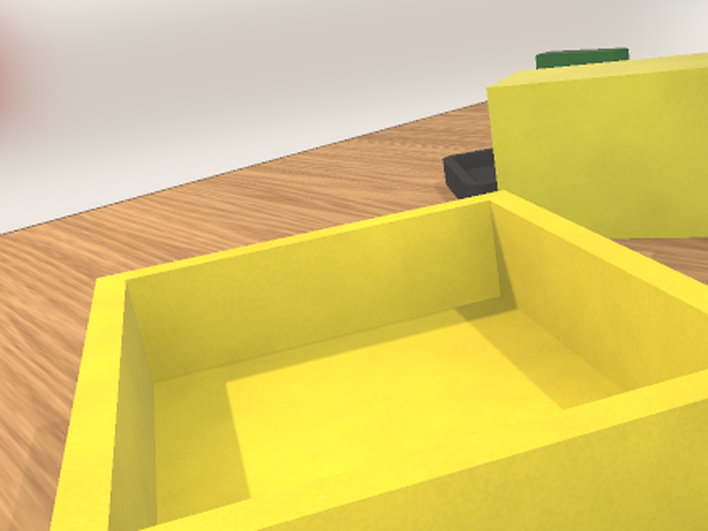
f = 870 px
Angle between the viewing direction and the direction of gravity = 73 degrees
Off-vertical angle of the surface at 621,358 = 0 degrees
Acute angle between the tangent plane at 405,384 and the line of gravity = 90 degrees
